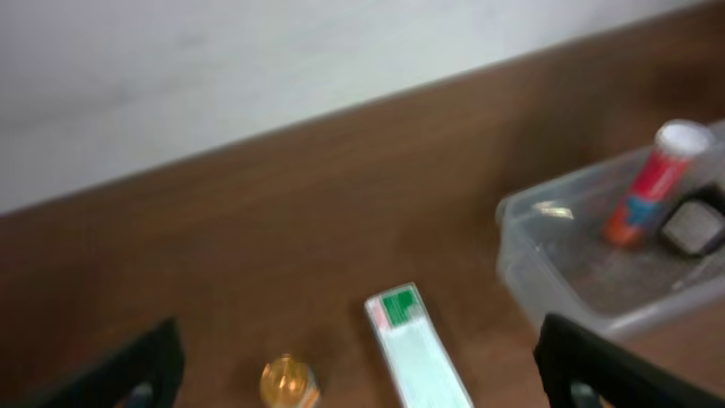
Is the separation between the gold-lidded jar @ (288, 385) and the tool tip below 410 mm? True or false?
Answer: true
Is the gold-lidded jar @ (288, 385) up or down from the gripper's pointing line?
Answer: down
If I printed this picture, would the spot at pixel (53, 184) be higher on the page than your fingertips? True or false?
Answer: true
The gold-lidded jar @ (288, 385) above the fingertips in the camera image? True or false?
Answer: false
